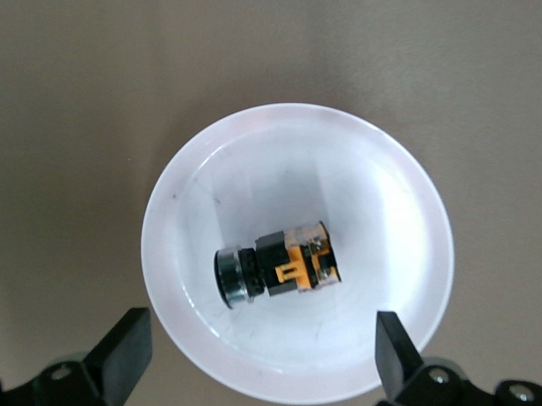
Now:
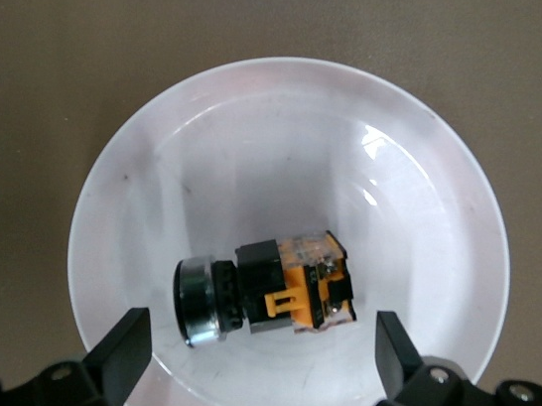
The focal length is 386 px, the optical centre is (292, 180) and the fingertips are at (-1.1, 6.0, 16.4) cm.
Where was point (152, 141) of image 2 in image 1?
[190, 170]
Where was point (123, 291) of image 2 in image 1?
[180, 277]
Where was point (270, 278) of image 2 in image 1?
[278, 256]
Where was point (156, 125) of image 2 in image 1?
[191, 159]
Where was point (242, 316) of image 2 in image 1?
[262, 284]
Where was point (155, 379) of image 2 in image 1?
[210, 341]
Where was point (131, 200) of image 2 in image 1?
[179, 211]
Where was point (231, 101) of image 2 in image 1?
[242, 136]
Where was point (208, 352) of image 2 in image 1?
[244, 316]
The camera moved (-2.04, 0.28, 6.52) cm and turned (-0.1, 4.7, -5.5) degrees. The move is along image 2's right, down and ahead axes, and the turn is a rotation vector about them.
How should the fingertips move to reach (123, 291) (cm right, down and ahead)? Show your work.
Match in image 1: (180, 277)
Lens distortion: small
With the camera's turn undone = (180, 277) rotated by (0.1, -4.7, 5.5) degrees = (136, 266)
Shift in y = 266 − 291 = -25 px
Pixels from centre = 266 − 180 = 86 px
Depth = (focal length × move down − pixels from centre × move ahead) / shift = (386 × 0.28 − 86 × 6.52) / (-25) = (108.08 − 560.72) / (-25) = -452.64 / (-25) = 18.1 cm
Right of the camera = (x − centre x) × depth / focal length = (123 − 292) × 18.1 / 386 = -7.9 cm
Down from the camera = (y − centre y) × depth / focal length = (291 − 180) × 18.1 / 386 = 5.2 cm
From the fingertips = (right, down, depth) − fingertips = (-7.9, 5.2, 18.1) − (-1.1, 6.0, 16.4) = (-6.8, -0.8, 1.7) cm
Between the fingers? no
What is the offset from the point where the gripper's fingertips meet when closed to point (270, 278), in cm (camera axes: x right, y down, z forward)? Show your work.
Match in image 1: (278, 256)
Lens distortion: small
With the camera's turn undone = (278, 256) rotated by (0.1, -4.7, 5.5) degrees = (239, 253)
Shift in x = 239 − 270 = -31 px
Pixels from centre = 239 − 292 = -53 px
Depth = (focal length × move right − pixels from centre × move ahead) / shift = (386 × (-2.04) − (-53) × 6.52) / (-31) = (-787.44 − (-345.56)) / (-31) = -441.88 / (-31) = 14.3 cm
Right of the camera = (x − centre x) × depth / focal length = (270 − 292) × 14.3 / 386 = -0.8 cm
Down from the camera = (y − centre y) × depth / focal length = (278 − 180) × 14.3 / 386 = 3.6 cm
From the fingertips = (right, down, depth) − fingertips = (-0.8, 3.6, 14.3) − (-1.1, 6.0, 16.4) = (0.3, -2.4, -2.1) cm
Between the fingers? no
